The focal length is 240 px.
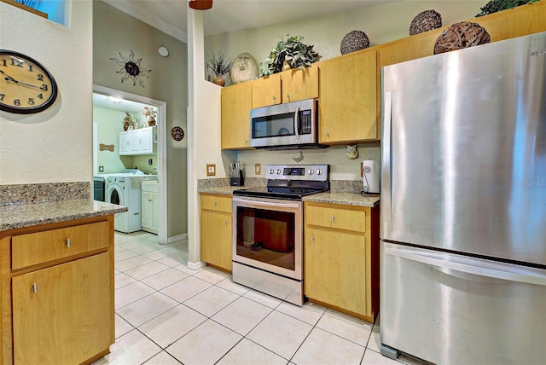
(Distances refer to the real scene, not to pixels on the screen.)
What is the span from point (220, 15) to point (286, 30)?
78cm

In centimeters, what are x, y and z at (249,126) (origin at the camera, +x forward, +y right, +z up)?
(264, -25, 60)

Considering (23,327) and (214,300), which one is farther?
(214,300)

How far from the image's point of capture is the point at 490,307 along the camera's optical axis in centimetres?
117

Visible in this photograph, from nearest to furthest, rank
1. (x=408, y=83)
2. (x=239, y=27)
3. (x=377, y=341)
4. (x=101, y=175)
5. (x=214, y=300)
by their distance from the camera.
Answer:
(x=408, y=83) → (x=377, y=341) → (x=214, y=300) → (x=239, y=27) → (x=101, y=175)

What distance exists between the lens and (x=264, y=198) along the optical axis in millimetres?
2119

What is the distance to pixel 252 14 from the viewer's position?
2.75 m

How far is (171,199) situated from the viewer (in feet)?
11.7

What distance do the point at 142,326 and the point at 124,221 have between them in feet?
9.23

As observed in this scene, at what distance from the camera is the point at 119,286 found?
230cm

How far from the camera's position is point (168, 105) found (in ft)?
11.4

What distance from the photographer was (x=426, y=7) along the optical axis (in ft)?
6.87

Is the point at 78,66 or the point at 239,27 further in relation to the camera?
the point at 239,27

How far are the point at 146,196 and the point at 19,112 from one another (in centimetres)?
272

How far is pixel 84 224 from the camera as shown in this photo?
1268 mm

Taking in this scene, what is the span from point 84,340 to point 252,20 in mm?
3239

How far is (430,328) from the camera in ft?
4.31

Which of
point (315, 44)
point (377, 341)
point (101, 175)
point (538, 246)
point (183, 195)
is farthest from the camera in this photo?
point (101, 175)

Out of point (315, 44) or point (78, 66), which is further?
point (315, 44)

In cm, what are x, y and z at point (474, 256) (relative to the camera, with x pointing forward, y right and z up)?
(119, 98, -36)

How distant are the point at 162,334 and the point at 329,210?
4.66ft

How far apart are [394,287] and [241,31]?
324 cm

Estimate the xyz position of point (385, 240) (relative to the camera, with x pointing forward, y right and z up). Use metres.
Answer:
(1.44, 0.66, -0.34)
